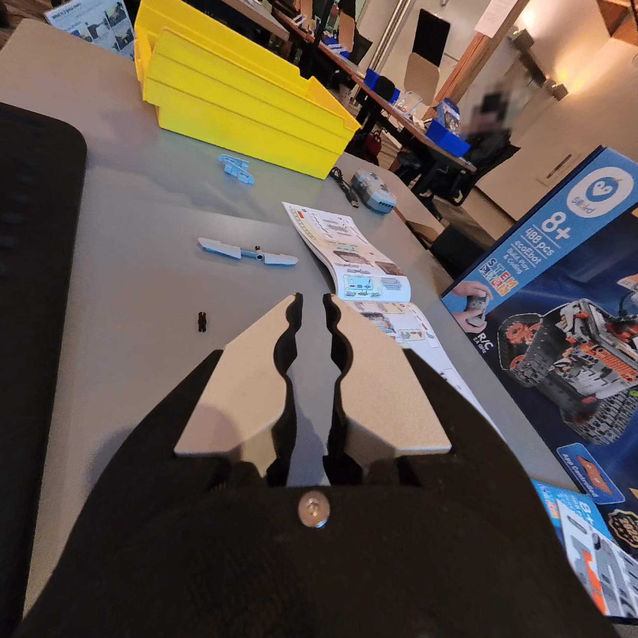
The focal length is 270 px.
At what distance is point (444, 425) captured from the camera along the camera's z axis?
0.228 ft

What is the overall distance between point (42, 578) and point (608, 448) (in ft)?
1.354

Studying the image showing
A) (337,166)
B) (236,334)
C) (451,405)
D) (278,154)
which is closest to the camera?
(451,405)

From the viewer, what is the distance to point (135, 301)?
0.620ft

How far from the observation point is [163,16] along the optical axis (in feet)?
1.308

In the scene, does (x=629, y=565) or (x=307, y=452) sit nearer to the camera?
(x=307, y=452)

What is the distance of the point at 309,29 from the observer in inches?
132.58

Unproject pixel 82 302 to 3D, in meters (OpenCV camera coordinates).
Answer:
(-0.150, -0.010, 0.173)

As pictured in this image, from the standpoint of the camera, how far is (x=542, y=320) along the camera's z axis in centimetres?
30.5

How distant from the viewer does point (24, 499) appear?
0.105 meters

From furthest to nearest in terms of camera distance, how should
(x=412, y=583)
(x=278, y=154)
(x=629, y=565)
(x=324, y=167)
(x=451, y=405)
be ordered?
1. (x=324, y=167)
2. (x=278, y=154)
3. (x=629, y=565)
4. (x=451, y=405)
5. (x=412, y=583)

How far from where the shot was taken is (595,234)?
10.55 inches

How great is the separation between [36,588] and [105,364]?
9.4cm

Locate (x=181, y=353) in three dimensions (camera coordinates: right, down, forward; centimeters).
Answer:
(-9.1, 2.3, 18.1)

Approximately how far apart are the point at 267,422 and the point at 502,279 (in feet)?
1.212

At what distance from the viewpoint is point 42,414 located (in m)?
0.124

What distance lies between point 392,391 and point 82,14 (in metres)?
1.584

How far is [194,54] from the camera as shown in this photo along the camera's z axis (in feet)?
0.984

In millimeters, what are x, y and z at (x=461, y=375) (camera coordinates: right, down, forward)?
(163, 65, 313)

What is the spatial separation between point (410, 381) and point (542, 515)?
0.126 ft

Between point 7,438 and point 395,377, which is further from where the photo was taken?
point 7,438

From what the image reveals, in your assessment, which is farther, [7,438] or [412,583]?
[7,438]

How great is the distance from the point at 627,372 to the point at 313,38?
4.365 m
